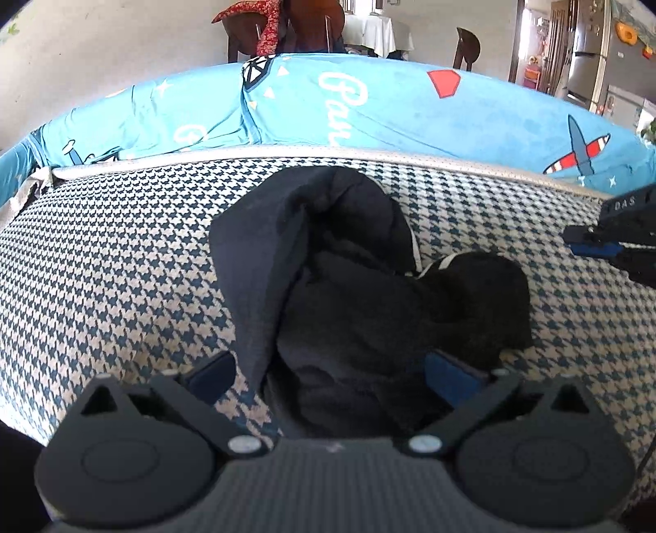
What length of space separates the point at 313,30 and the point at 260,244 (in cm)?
156.9

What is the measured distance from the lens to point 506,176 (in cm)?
45.7

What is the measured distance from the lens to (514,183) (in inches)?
17.95

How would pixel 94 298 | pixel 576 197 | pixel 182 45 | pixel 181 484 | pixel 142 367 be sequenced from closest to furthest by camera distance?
pixel 181 484 < pixel 142 367 < pixel 94 298 < pixel 576 197 < pixel 182 45

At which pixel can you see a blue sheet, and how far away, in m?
(410, 106), 0.452 m

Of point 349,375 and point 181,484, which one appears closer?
point 181,484

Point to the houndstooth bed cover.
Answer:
(122, 266)

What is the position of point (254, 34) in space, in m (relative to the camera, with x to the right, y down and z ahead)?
(-0.456, -1.412, 1.261)

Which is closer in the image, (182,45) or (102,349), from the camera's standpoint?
(102,349)

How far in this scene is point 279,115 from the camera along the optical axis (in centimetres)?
47.9

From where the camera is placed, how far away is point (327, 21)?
1.089m

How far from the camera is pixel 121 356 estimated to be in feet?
0.769

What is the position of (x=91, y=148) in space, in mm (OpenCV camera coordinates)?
(-598, -331, 515)

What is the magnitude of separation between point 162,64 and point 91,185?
4.109 feet

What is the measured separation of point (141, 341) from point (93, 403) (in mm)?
218

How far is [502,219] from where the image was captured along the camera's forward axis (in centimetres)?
37.4

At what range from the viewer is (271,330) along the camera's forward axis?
7.49 inches

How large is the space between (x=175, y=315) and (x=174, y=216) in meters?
0.183

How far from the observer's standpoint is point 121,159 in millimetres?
516
